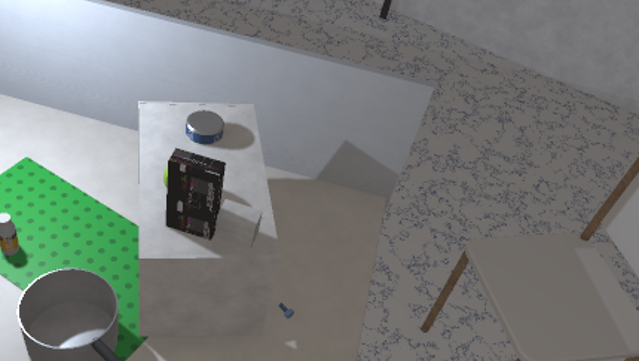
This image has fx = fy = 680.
Comparing how far the block @ (x=238, y=223) and the can @ (x=204, y=127) are from the camera, the farther is the can.
Comparing how far the point at (x=330, y=118) and the point at (x=104, y=335) are from the camera, the farther is the point at (x=330, y=118).
In the depth comparison of the point at (x=199, y=116) and the point at (x=190, y=216), the closer one is the point at (x=190, y=216).
Between the bottle @ (x=6, y=235) and the block @ (x=238, y=223), the distance is 0.58 metres.
